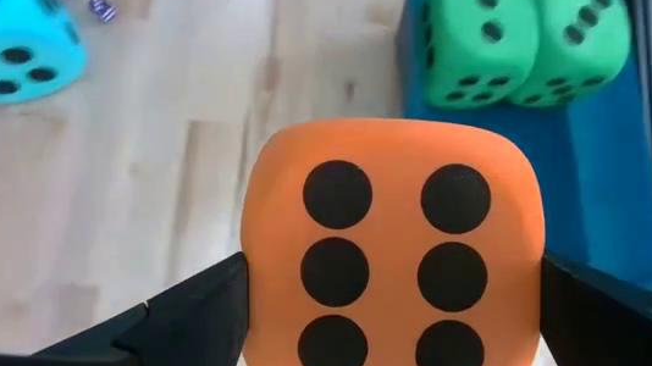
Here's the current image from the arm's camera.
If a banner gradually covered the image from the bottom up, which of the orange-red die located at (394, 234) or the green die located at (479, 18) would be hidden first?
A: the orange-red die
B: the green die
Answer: A
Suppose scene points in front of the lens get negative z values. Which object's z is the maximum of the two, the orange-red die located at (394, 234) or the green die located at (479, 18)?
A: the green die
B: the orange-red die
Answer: B
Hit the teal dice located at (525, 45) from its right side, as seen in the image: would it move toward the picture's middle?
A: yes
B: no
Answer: A
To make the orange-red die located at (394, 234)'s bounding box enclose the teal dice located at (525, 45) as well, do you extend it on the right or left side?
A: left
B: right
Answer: B
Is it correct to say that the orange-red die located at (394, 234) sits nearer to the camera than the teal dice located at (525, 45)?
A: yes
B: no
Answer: A
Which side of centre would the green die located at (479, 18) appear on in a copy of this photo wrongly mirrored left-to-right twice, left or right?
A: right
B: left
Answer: A
